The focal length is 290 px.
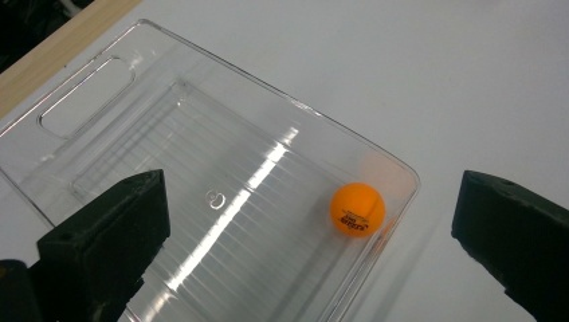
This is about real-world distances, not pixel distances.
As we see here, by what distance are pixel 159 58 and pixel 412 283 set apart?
340 millimetres

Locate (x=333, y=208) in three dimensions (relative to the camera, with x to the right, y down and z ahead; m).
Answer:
(0.035, 0.034, 0.207)

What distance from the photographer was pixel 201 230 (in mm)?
247

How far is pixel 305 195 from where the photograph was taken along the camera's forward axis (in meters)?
0.252

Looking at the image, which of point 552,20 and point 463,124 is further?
point 552,20

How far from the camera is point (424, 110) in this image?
0.908 feet

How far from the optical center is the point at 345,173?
25.8 cm

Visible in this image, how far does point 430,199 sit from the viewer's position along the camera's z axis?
243 mm

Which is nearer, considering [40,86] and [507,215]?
[507,215]

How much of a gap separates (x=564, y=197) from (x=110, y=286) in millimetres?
314

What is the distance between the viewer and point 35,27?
138.0 centimetres

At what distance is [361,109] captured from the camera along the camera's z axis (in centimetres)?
28.3

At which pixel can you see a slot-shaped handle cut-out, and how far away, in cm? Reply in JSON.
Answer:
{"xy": [87, 97], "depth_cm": 31.9}

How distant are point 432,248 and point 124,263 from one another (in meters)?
0.227

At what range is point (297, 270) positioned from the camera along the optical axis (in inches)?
8.97

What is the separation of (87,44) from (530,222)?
1.557ft

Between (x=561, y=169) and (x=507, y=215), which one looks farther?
(x=561, y=169)

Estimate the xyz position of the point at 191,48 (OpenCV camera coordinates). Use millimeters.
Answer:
(-108, -129, 334)
